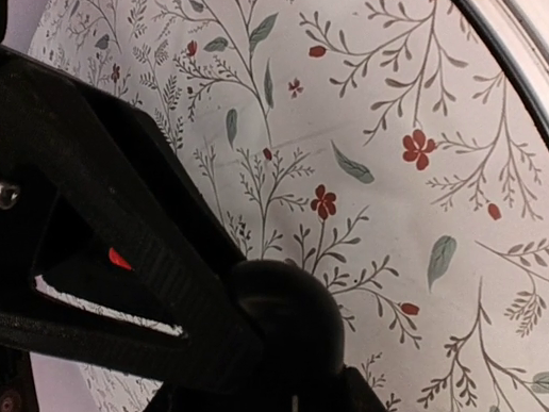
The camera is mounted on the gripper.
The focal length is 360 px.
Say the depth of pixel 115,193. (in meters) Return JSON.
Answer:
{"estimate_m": 0.060}
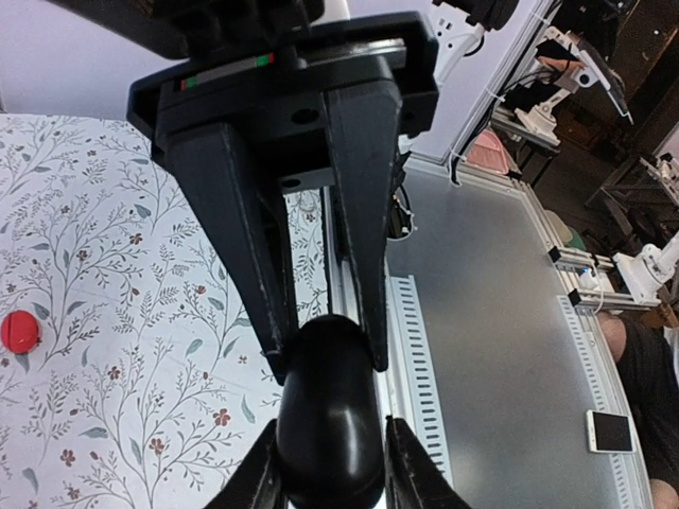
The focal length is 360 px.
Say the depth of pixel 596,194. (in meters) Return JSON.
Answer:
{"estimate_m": 2.752}
